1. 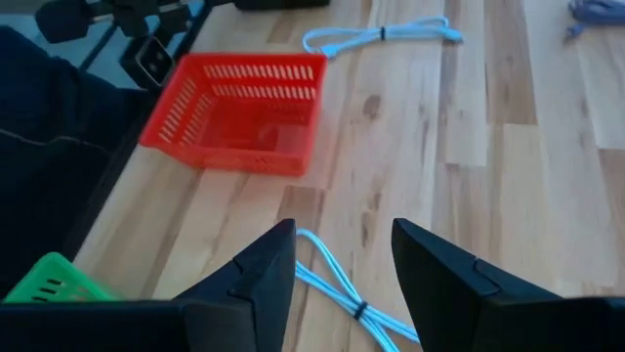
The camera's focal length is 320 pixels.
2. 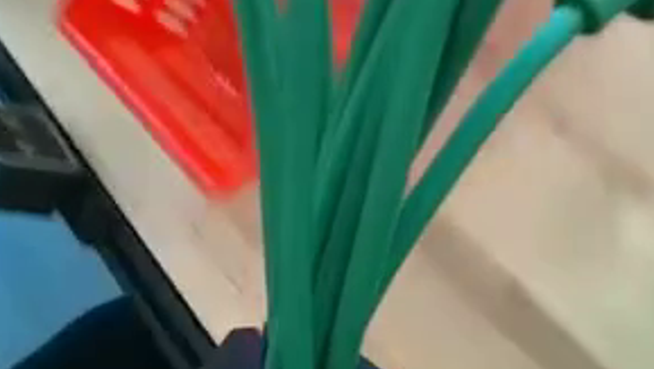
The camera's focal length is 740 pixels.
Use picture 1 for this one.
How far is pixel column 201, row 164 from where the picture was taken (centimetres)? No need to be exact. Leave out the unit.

31

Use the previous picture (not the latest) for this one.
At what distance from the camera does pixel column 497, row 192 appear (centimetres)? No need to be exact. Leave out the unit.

27

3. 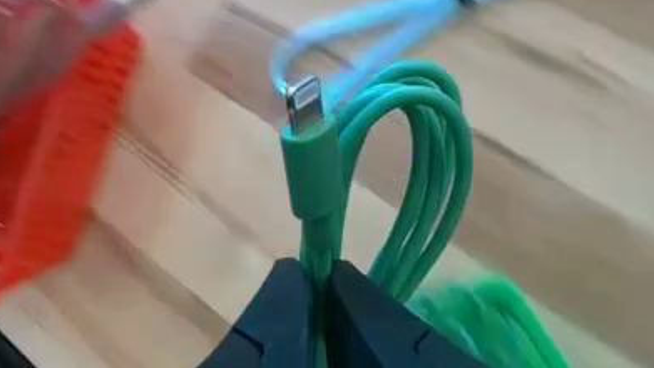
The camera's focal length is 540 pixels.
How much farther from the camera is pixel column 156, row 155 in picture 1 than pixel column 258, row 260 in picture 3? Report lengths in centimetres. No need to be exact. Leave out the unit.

9

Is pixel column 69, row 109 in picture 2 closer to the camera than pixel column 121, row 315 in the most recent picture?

no

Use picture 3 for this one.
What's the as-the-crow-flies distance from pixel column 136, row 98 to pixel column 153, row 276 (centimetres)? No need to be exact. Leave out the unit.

9

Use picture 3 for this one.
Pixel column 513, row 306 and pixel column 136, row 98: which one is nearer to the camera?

pixel column 513, row 306

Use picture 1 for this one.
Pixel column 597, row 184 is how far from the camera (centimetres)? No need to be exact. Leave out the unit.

26

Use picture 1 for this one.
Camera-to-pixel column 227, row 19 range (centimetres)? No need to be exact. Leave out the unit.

44

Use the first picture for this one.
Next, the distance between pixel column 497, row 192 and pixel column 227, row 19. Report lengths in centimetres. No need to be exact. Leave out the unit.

40

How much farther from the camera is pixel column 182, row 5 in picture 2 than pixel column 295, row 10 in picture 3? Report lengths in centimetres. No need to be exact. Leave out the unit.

4

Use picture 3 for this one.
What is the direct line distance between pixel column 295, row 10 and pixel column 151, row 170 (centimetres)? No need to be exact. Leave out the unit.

10

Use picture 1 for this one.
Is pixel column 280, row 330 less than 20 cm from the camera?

yes

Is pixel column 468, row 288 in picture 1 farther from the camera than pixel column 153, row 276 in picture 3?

no

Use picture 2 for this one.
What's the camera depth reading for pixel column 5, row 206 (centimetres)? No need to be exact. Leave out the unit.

29

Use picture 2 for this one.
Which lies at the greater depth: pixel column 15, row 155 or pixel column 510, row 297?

pixel column 15, row 155

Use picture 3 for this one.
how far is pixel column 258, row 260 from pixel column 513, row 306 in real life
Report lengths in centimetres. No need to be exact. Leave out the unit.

11

